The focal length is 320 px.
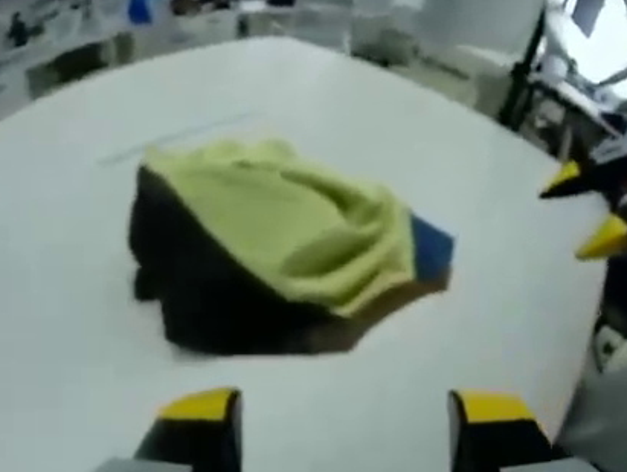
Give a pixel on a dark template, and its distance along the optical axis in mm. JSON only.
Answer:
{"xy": [202, 300], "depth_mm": 208}

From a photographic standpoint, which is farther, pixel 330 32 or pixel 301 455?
pixel 330 32

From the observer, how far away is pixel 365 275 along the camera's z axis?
26.6 centimetres

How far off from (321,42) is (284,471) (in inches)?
96.86

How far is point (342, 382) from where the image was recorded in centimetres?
21.0

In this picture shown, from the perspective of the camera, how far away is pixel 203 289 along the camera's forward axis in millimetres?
209

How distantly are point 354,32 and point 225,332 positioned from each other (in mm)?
3603

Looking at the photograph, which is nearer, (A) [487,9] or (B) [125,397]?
(B) [125,397]

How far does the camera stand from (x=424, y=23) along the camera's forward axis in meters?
3.931

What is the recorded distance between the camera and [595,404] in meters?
0.176

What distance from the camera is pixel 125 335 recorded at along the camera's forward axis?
21.6 cm

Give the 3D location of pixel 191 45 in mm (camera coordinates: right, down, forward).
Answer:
(-876, -1334, 1873)

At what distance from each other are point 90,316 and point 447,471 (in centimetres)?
29.9

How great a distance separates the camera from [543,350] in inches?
9.08

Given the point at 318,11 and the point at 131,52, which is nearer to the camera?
the point at 131,52

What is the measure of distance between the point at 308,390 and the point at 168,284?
12.0 cm

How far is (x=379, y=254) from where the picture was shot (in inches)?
11.01

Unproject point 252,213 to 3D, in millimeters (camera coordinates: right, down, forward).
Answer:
(-44, -17, 233)

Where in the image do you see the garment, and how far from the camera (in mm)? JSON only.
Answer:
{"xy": [293, 239], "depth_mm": 238}
